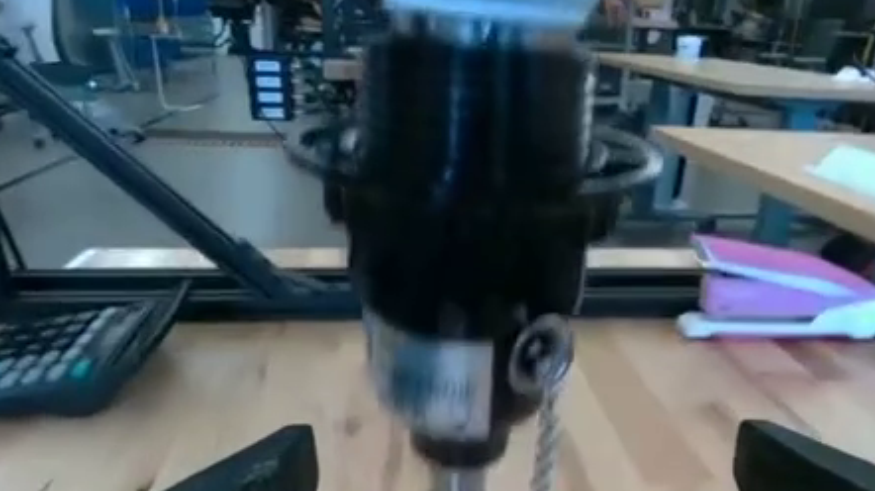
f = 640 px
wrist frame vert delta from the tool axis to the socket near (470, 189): up by 45 mm
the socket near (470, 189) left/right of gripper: left
